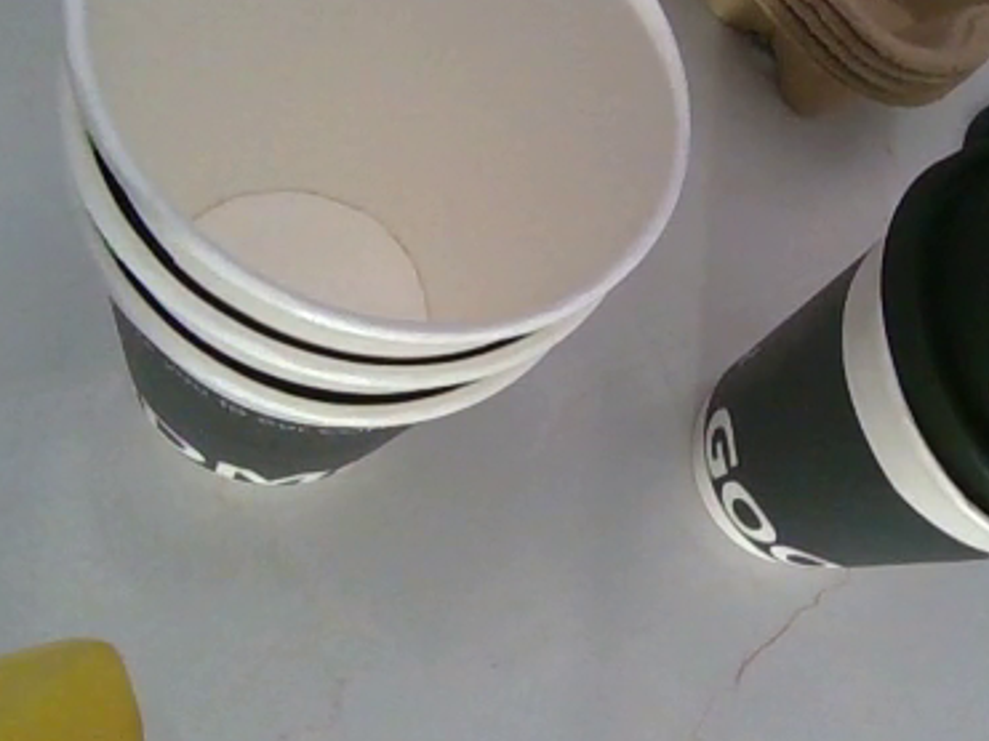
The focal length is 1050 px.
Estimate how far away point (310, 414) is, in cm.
15.7
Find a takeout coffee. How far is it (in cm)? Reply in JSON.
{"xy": [811, 435], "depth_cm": 24.1}
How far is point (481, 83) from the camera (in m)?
0.201
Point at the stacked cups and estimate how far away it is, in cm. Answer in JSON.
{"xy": [358, 115], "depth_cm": 22.0}
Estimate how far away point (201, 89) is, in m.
0.193
